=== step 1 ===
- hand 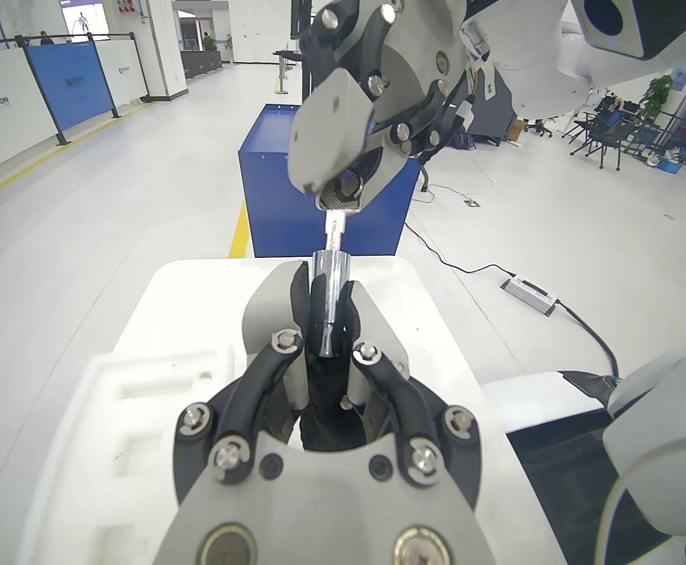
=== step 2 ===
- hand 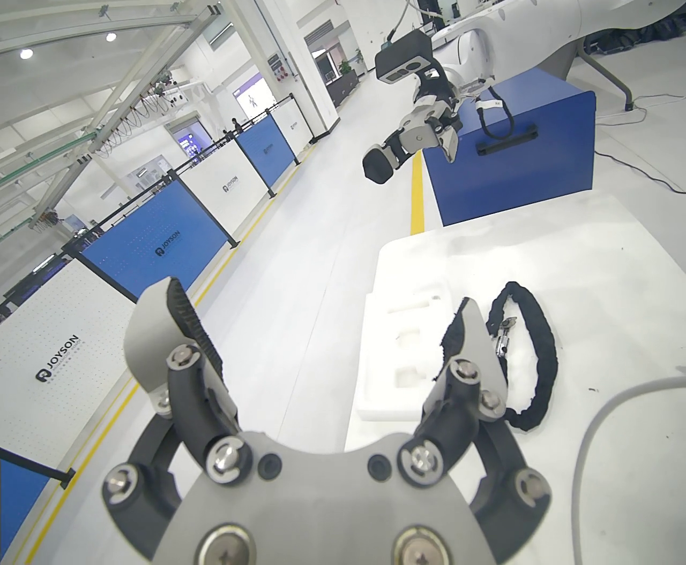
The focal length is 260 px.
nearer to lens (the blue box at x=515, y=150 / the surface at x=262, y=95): the blue box at x=515, y=150
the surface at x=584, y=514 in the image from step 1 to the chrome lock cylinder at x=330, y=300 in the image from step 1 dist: 0.85 meters
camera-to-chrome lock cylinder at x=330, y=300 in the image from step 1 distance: 0.11 meters
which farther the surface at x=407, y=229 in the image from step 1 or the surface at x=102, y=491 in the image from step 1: the surface at x=407, y=229 in the image from step 1
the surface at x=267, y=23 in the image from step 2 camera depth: 4.69 meters
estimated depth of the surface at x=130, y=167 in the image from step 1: 2.46 meters
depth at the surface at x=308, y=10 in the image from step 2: 5.65 meters
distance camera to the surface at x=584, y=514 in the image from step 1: 0.49 meters
